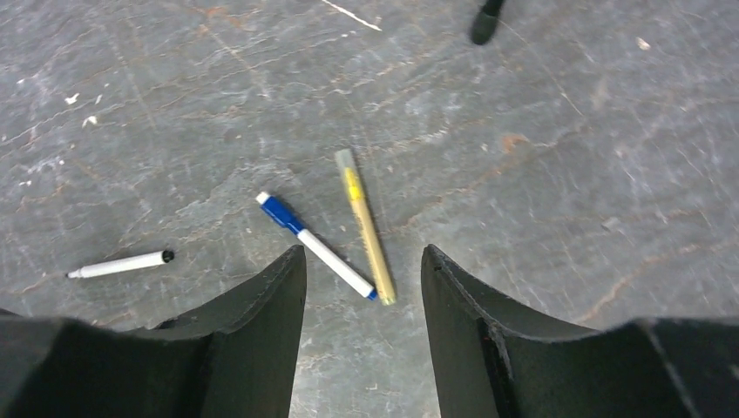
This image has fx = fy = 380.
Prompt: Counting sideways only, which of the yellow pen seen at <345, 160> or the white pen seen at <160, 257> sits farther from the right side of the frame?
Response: the white pen

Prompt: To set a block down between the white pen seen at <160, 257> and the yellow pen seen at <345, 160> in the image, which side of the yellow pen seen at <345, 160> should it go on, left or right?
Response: left

